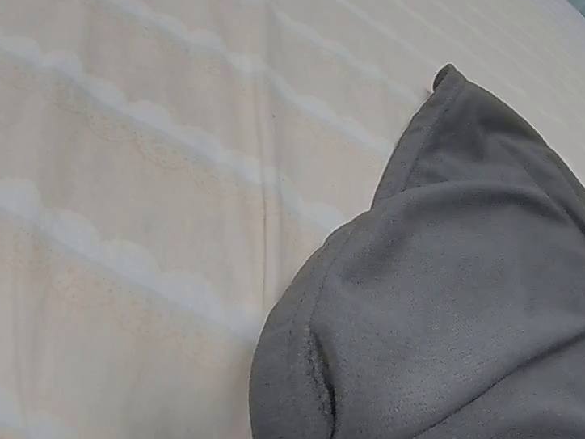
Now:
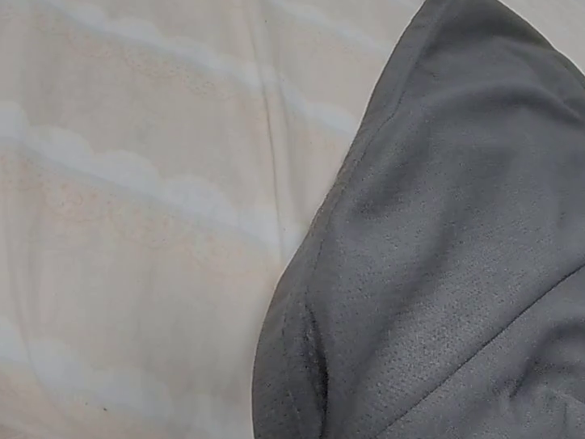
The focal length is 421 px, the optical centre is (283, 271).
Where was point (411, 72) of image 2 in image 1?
[404, 175]
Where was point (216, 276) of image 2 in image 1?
[201, 369]
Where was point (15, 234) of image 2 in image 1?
[22, 311]
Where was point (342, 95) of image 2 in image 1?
[336, 196]
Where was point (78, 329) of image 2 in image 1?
[73, 407]
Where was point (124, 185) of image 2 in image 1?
[125, 275]
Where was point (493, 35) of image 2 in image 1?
[490, 132]
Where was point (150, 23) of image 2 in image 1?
[164, 109]
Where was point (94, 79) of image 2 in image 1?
[107, 164]
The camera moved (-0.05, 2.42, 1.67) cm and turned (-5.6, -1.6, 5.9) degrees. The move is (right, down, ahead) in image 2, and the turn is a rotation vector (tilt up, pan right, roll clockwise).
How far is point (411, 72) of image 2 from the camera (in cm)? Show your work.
Same point in image 1: (404, 175)
Lens distortion: too large to triangulate
Estimated depth ≈ 22.1 cm
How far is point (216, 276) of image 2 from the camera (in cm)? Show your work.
Same point in image 1: (201, 369)
Lens distortion: small
Without the rotation = (201, 369) rotated by (5.6, 1.6, -5.9) degrees = (223, 333)
Parallax in y = 333 - 276 = 57 px
Pixels from centre = 333 - 271 = 62 px
Depth = (focal length × move down - pixels from centre × move ahead) / parallax = (421 × 2.42 - 62 × 1.67) / 57 = (1018.82 - 103.54) / 57 = 915.28 / 57 = 16.1 cm
